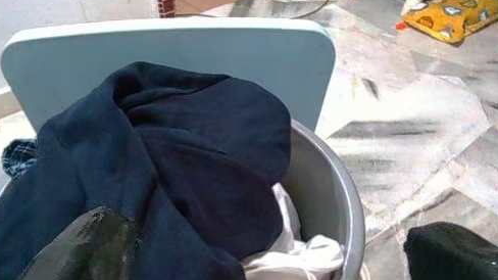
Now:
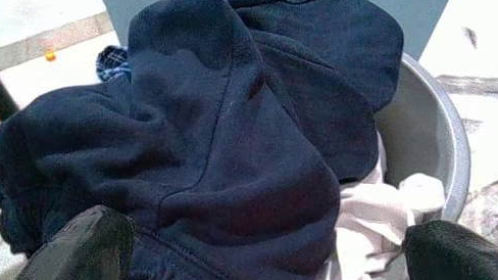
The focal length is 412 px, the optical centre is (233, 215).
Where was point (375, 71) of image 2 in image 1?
[267, 148]
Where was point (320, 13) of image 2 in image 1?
[214, 101]
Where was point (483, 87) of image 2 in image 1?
[388, 130]
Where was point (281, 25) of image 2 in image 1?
[176, 117]
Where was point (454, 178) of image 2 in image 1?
[352, 232]
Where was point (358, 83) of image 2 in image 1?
[253, 162]
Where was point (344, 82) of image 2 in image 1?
[238, 164]
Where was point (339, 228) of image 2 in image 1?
out of view
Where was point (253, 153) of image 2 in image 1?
[155, 245]
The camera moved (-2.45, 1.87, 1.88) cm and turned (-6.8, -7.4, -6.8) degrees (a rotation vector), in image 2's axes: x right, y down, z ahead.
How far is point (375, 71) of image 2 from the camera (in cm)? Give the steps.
Match in image 1: (267, 148)
Lens distortion: small
Corrected for the turn = (267, 148) rotated by (6.8, 7.4, 6.8) degrees = (334, 103)
Disparity in x = 334 - 375 = -41 px
Pixels from centre = 334 - 233 = 101 px
Depth = (focal length · move right - pixels from centre · move ahead) / disparity = (412 · (-2.45) - 101 · 1.88) / (-41) = (-1009.4 - 189.88) / (-41) = -1199.28 / (-41) = 29.3 cm
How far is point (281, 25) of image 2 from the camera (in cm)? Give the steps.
Match in image 1: (176, 117)
Lens distortion: small
Corrected for the turn = (176, 117) rotated by (6.8, 7.4, 6.8) degrees = (244, 61)
Disparity in x = 244 - 281 = -37 px
Pixels from centre = 244 - 233 = 11 px
Depth = (focal length · move right - pixels from centre · move ahead) / disparity = (412 · (-2.45) - 11 · 1.88) / (-37) = (-1009.4 - 20.68) / (-37) = -1030.08 / (-37) = 27.8 cm
